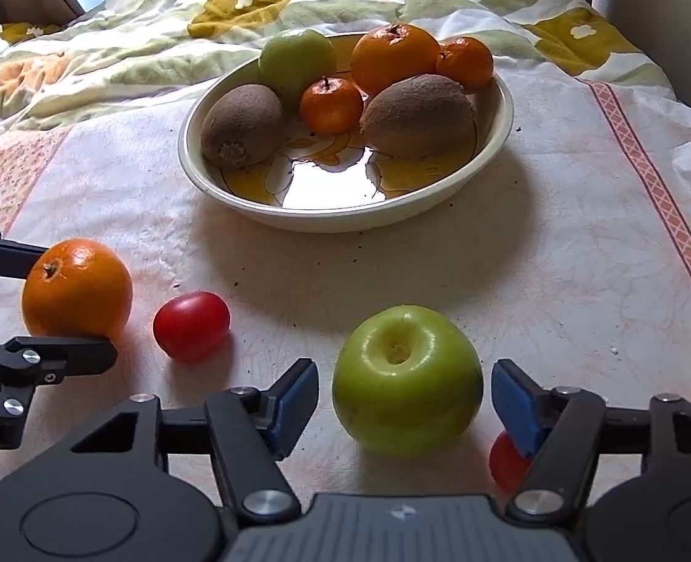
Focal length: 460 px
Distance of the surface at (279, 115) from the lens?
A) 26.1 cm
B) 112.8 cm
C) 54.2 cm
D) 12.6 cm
A)
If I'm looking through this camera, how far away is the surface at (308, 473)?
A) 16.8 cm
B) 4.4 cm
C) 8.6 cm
A)
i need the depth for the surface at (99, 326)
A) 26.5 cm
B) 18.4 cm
B)
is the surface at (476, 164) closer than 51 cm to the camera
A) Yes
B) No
A)
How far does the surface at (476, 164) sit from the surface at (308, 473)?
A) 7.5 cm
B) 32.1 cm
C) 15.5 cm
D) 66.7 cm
C)
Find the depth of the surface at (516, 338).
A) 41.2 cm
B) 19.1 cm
B)
